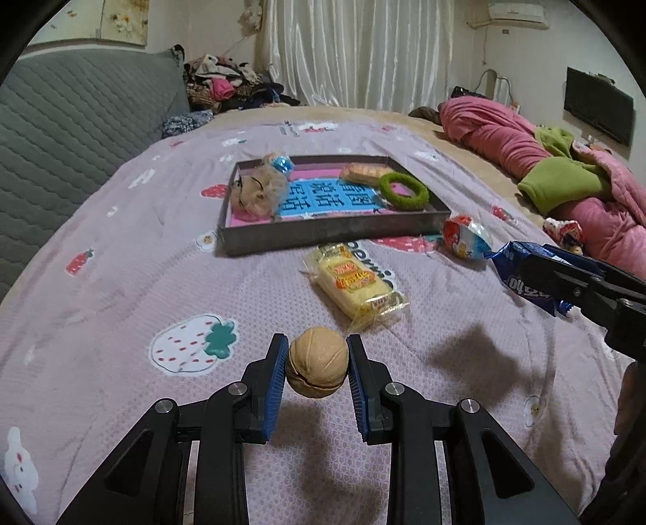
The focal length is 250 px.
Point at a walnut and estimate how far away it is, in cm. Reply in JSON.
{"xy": [318, 368], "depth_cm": 9.6}
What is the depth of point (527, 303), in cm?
21.4
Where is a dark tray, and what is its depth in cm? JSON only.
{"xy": [331, 236], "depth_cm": 29.4}
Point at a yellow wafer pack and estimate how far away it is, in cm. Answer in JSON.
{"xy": [357, 285], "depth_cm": 20.3}
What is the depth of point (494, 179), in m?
0.54
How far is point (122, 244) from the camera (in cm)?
26.8
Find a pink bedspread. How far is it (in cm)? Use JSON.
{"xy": [121, 283], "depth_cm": 21.9}
